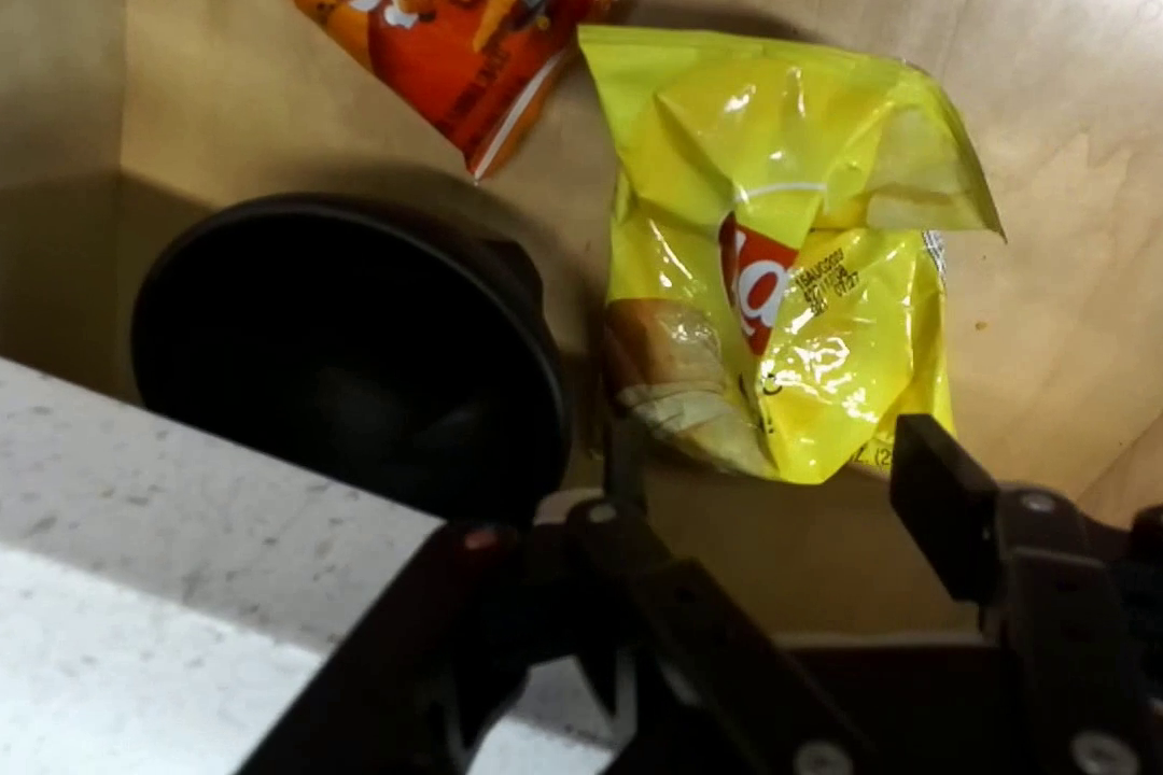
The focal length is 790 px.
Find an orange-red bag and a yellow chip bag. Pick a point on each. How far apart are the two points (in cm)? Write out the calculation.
Orange-red bag: at (470, 57), depth ~ 19.1 cm
Yellow chip bag: at (799, 163), depth ~ 19.4 cm
Gap in the image plane ~ 8.4 cm
Depth gap = 19.4 - 19.1 = 0.3 cm
Straight-line distance = sqrt(gap in the image plane**2 + depth gap**2) = sqrt(8.4**2 + 0.3**2) = 8.4 cm
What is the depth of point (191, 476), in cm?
13.1
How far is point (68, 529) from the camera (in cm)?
12.1
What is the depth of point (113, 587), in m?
0.118
